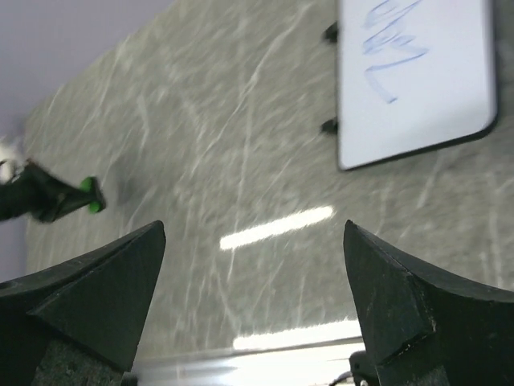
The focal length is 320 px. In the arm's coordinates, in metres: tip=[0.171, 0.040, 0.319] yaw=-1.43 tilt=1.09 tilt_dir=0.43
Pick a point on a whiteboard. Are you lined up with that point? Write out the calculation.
Whiteboard: pixel (416, 80)
Going straight down, the gripper lands at: (375, 234)
Gap right in the image ~ 0.067 m
Gap up in the image ~ 0.158 m
Image right, in the arm's axes = (cos(yaw), sin(yaw)) = (cos(-1.43), sin(-1.43)) = (0.140, -0.990)
Image up, in the arm's axes = (-sin(yaw), cos(yaw)) = (0.990, 0.140)
Move = gap right * image right + gap up * image up = 0.067 * (0.140, -0.990) + 0.158 * (0.990, 0.140) = (0.166, -0.044) m
New position = tip + move = (0.171, 0.040) + (0.166, -0.044) = (0.337, -0.004) m
Distance to move = sqrt(0.166**2 + (-0.044)**2) = 0.172 m
Lined up (within 0.02 m)? 0.172 >= 0.02, so no
